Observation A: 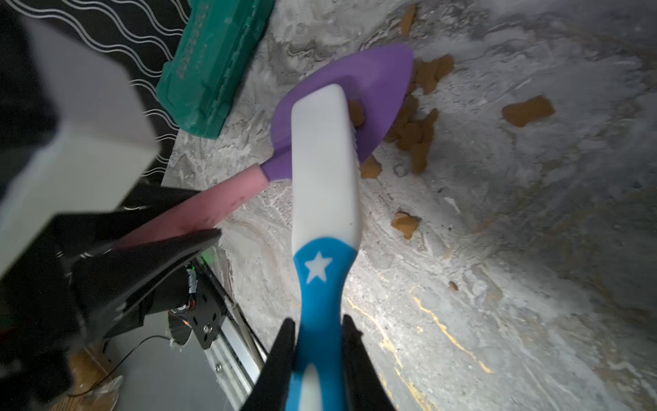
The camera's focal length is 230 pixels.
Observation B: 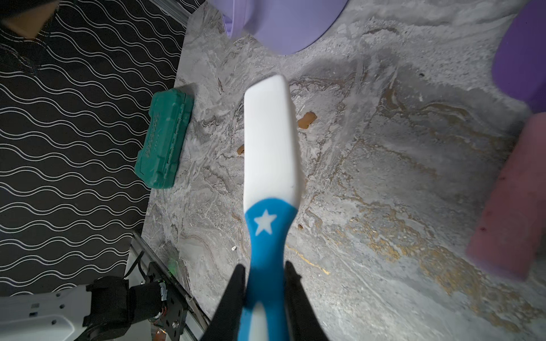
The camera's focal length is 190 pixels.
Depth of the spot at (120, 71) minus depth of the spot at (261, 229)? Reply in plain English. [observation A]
-249 mm, approximately.
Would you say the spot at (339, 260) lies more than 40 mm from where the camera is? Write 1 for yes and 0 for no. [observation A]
1
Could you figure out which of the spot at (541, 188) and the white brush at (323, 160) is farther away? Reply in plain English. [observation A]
The spot at (541, 188) is further.
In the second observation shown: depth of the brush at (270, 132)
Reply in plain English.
Depth: 117 mm.
